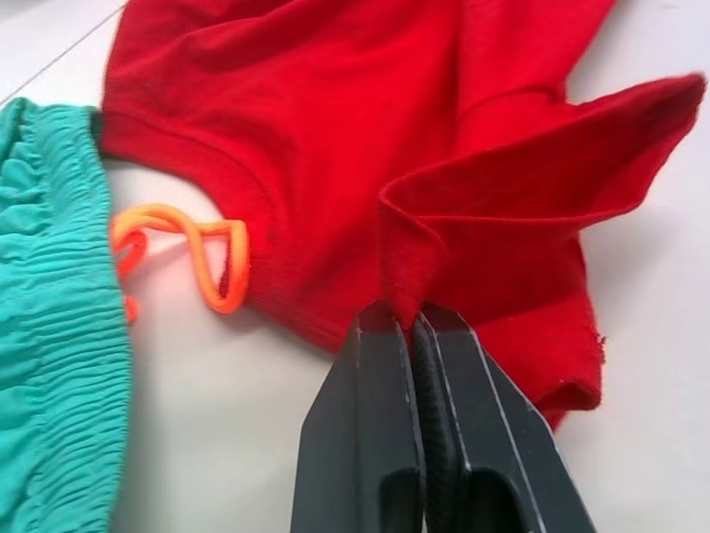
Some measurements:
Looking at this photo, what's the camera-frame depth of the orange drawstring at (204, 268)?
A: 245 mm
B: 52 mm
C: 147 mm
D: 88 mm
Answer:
C
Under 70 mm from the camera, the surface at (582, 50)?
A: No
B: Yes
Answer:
A
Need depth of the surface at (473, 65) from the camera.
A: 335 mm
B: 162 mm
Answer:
B
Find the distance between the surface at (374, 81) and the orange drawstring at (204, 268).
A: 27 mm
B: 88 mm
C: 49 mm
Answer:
B
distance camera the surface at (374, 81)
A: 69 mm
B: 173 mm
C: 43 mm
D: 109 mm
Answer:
B
